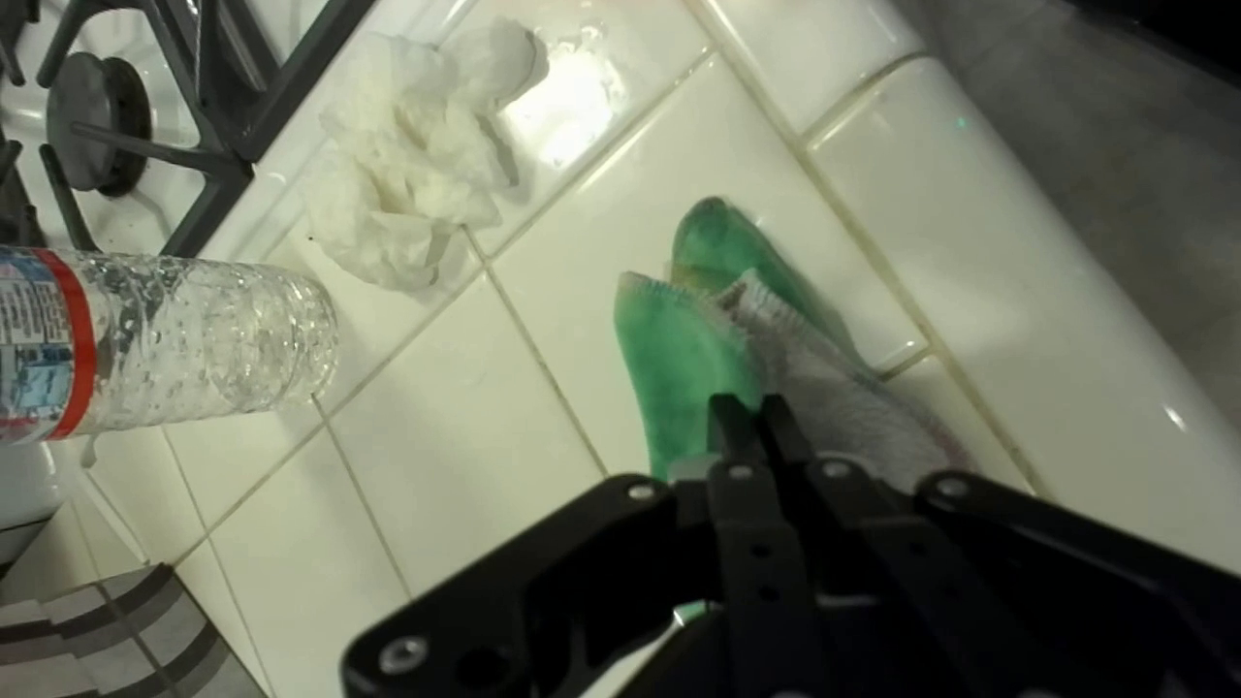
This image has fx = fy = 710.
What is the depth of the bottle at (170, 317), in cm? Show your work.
Physical span ≈ 6.2 cm
Edge pixels: (170, 257), (170, 423)
Span in pixels = 423 - 257 = 166 px
Distance = focal length × physical span / span in pixels = 710 × 6.2 / 166 = 26.5 cm
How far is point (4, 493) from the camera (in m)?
0.436
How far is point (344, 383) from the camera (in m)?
0.314
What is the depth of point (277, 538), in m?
0.342
